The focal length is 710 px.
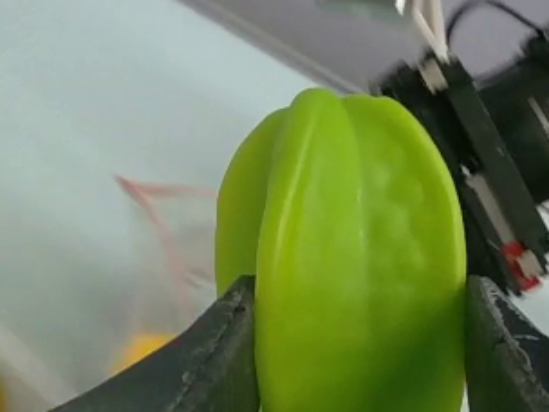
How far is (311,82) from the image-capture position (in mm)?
731

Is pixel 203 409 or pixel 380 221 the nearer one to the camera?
pixel 203 409

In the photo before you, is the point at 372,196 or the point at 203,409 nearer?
the point at 203,409

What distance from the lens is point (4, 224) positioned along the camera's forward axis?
23.07 inches

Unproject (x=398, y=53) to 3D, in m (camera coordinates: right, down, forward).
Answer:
(0.131, -0.164, 0.741)

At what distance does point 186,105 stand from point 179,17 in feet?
0.383

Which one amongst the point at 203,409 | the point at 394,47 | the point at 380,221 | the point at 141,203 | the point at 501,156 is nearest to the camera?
the point at 203,409

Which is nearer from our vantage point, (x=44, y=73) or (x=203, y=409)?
(x=203, y=409)

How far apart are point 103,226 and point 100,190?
3.5 cm

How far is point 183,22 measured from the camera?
73.8 cm

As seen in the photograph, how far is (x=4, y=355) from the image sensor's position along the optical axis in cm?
43.0

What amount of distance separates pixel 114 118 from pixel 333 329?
56.1 centimetres

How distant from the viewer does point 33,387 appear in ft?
1.397

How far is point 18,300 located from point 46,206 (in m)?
0.084

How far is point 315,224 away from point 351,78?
67.7 centimetres

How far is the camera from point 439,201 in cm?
13.5

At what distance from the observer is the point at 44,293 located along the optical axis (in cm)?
56.1

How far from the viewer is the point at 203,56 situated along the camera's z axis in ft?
2.356

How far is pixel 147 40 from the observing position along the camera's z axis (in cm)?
71.6

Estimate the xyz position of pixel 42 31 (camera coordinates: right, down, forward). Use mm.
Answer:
(-215, -165, 697)

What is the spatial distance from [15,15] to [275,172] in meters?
0.642

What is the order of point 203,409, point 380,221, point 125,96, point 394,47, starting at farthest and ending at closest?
point 394,47, point 125,96, point 380,221, point 203,409

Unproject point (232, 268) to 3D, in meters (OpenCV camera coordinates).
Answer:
(-0.009, 0.013, 0.155)
